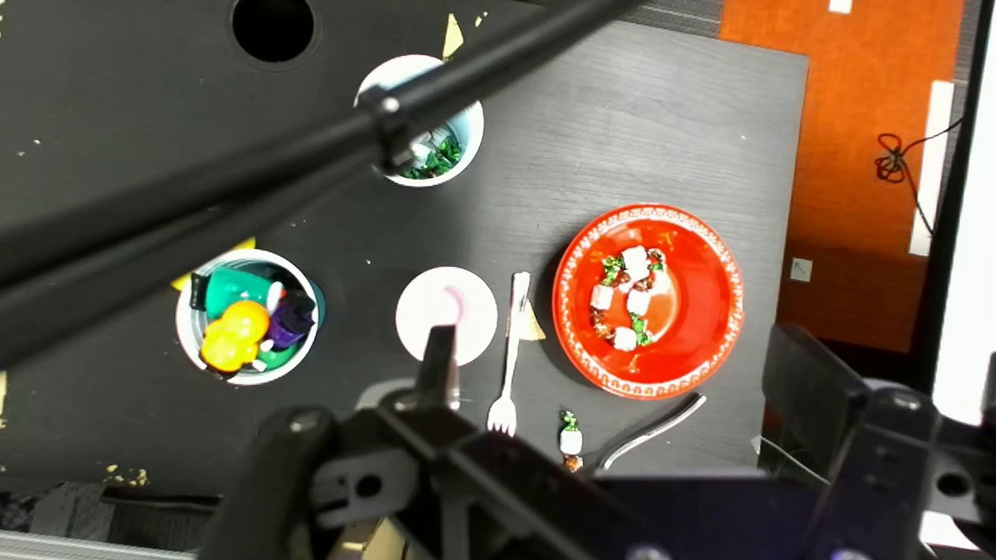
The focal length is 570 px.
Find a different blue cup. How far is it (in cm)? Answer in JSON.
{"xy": [184, 330], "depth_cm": 40.6}
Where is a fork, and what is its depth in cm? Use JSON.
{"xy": [510, 353], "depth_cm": 54.9}
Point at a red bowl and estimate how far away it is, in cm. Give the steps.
Location: (712, 343)
Edges: (647, 204), (647, 400)
Apparent size = 400 - 204 = 196 px
Actual size ~ 17.8 cm
Depth = focal length * actual size / apparent size = 570 * 17.8 / 196 = 51.8 cm
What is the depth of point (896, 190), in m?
1.419
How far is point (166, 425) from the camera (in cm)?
52.1
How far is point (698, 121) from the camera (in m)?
0.569
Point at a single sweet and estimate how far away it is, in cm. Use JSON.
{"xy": [572, 442], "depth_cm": 55.6}
